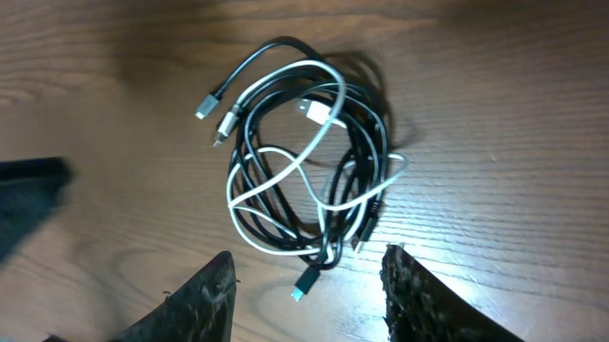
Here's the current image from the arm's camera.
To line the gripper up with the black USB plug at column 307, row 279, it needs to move 0.4 cm to the right.
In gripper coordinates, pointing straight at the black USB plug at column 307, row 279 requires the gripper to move down.
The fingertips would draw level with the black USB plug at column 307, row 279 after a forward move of 10.7 cm.
